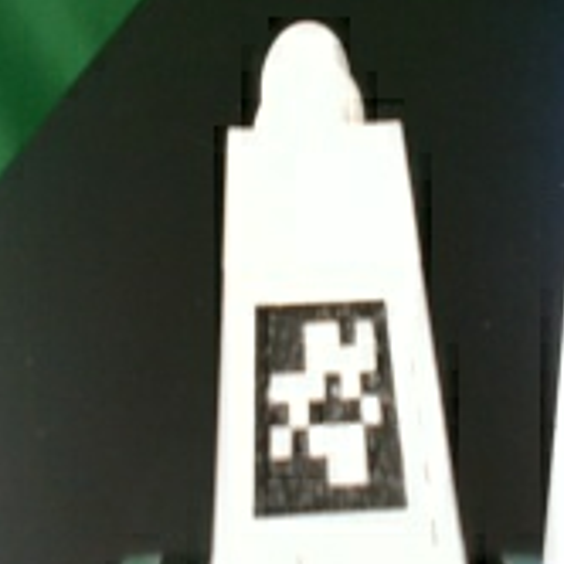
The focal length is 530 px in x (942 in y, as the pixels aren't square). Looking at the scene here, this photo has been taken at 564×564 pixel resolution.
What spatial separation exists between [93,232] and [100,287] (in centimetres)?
2.0

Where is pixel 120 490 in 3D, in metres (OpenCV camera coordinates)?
(-0.054, 0.040, 0.181)

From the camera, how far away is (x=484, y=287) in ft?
0.731

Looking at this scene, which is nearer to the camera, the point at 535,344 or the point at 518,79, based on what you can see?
the point at 535,344

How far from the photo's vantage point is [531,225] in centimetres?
24.0

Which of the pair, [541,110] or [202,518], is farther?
[541,110]

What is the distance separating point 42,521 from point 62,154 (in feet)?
0.374

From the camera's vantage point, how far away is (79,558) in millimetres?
172

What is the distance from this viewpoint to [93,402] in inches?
7.75

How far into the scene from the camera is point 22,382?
0.201m

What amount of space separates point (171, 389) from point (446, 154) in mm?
147

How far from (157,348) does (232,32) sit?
137 millimetres

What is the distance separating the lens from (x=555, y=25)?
1.032ft

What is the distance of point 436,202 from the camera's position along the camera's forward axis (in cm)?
24.5

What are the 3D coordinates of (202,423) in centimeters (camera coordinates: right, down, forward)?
(-2.9, 2.9, 19.3)

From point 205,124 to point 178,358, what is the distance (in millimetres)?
87

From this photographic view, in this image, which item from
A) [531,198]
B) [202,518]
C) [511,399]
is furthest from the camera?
[531,198]

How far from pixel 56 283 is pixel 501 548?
0.177m

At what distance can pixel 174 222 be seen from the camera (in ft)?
0.779

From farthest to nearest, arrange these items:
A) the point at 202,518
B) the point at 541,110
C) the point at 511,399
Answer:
the point at 541,110, the point at 511,399, the point at 202,518

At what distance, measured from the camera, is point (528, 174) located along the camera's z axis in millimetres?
255

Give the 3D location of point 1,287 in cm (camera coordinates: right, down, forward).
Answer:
(-11.2, 0.1, 22.1)

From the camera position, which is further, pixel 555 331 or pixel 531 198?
pixel 531 198
